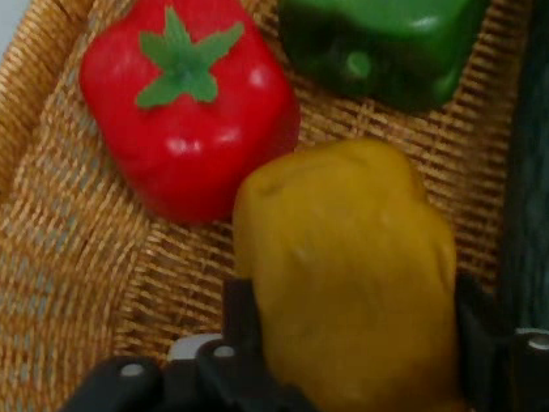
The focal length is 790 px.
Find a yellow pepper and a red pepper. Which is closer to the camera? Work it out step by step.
Yellow pepper: at (344, 271), depth ≈ 17.1 cm
Red pepper: at (190, 100), depth ≈ 23.8 cm
Comparison: 17.1 < 23.8
Closer: yellow pepper
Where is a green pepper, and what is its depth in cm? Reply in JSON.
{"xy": [390, 1], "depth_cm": 23.0}
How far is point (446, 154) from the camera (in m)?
0.279
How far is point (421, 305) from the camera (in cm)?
17.0
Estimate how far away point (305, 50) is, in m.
0.260
